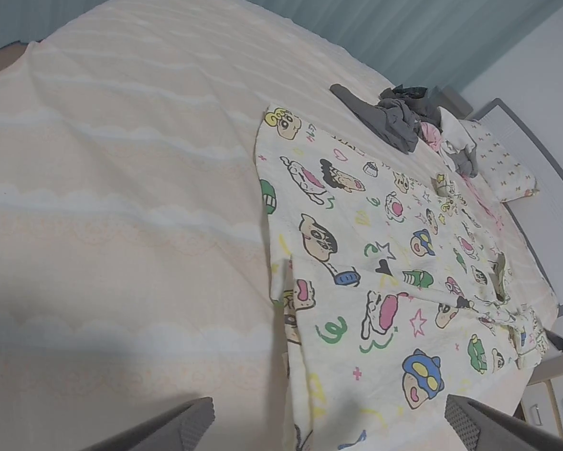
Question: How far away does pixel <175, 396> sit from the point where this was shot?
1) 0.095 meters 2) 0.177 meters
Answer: 1) 0.095 meters

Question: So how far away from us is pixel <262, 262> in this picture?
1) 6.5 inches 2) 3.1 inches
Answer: 1) 6.5 inches

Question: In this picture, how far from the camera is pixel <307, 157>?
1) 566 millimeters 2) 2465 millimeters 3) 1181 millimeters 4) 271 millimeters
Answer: 4) 271 millimeters

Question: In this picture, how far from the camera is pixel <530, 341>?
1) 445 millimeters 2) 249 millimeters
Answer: 2) 249 millimeters

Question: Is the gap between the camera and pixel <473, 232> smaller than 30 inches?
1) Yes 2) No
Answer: 1) Yes

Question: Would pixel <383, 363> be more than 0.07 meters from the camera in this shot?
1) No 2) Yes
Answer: 2) Yes

